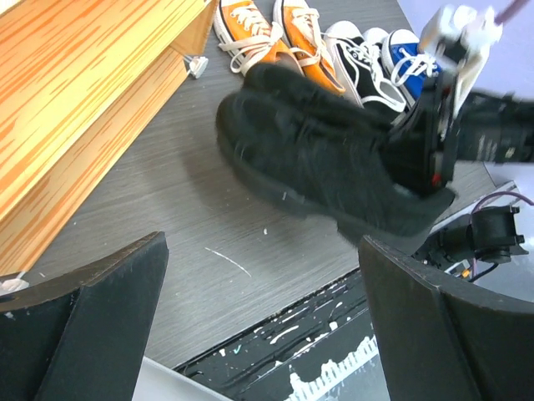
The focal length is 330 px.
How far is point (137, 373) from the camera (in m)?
0.117
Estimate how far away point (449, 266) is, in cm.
62.4
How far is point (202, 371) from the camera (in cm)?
41.9
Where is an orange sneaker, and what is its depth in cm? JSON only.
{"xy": [244, 31], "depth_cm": 54.8}
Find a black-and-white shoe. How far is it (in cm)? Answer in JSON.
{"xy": [359, 68], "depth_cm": 61.2}
